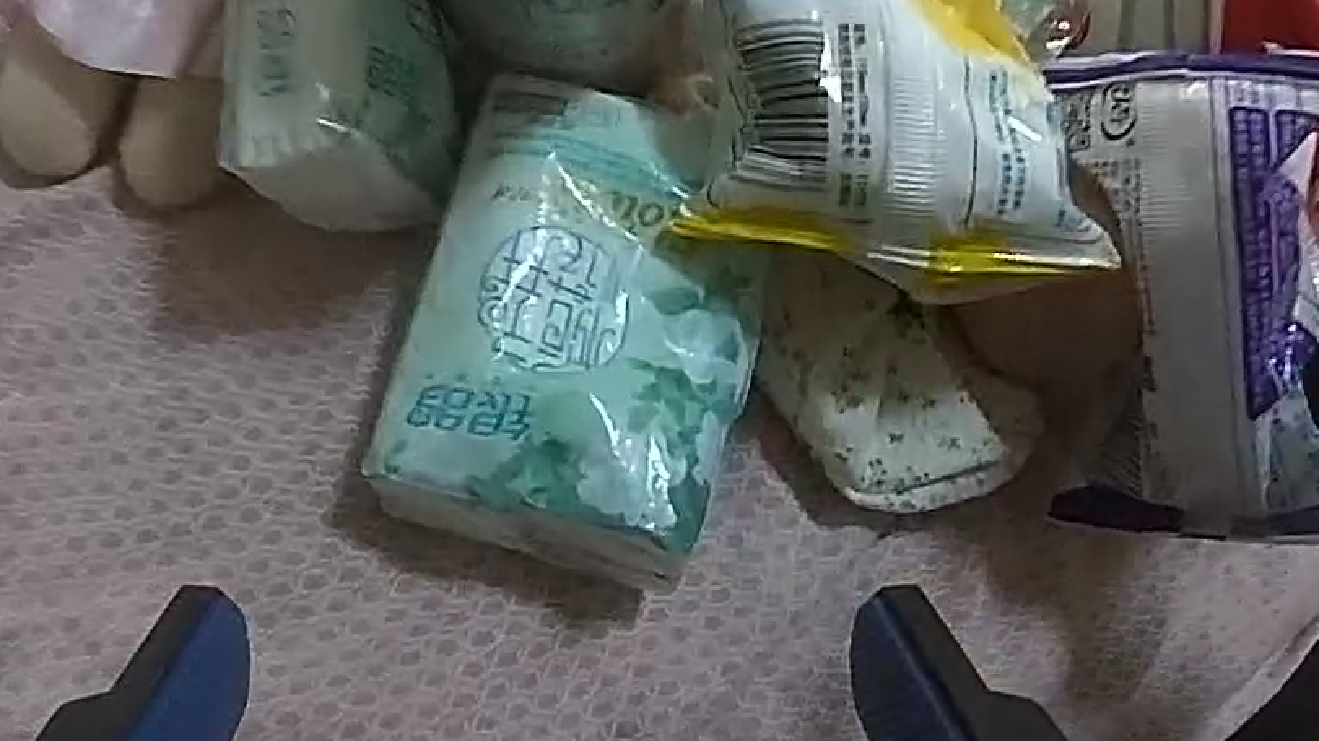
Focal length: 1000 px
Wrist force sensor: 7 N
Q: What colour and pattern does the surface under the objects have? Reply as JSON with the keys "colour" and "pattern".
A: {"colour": "pinkish", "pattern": "honeycomb-like"}
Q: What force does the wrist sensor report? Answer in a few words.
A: 7 N
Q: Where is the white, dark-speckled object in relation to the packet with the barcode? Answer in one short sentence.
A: The speckled object is partly underneath the packet with the barcode.
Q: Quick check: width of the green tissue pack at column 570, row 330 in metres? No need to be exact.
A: 0.06
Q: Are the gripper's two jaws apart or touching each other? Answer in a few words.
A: Apart (open)
